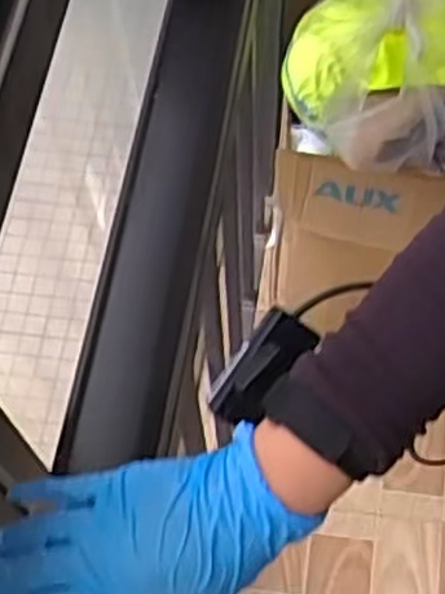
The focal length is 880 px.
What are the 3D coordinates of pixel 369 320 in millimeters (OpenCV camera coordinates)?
(72, 12, 428)

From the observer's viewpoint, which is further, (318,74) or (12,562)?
(318,74)

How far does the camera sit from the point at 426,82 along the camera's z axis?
0.965m

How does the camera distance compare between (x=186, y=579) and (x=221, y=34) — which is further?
(x=221, y=34)

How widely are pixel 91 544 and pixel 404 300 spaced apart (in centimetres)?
20.0

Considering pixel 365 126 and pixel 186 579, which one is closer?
pixel 186 579

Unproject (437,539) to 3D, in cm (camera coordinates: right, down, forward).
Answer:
(34.2, 38.4, 135.0)

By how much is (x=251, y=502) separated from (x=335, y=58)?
0.710 m

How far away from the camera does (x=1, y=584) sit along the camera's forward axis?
1.474ft

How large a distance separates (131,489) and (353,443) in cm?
12.0

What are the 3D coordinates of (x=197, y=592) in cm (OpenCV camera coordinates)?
(-1.3, 14.9, 43.4)

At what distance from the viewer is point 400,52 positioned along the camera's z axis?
3.177 ft

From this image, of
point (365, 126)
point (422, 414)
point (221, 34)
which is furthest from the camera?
point (365, 126)

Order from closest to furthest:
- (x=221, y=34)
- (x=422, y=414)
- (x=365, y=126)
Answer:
1. (x=422, y=414)
2. (x=221, y=34)
3. (x=365, y=126)

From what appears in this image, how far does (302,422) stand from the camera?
42.4 cm

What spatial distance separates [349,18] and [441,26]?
0.342 feet

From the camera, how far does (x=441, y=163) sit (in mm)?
1025

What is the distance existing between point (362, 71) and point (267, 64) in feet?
0.970

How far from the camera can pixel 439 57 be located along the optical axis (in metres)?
0.951

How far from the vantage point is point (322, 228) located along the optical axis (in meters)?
1.160

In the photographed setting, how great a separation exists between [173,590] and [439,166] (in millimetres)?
723

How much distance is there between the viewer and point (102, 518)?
44.8cm

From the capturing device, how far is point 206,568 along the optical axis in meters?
0.431
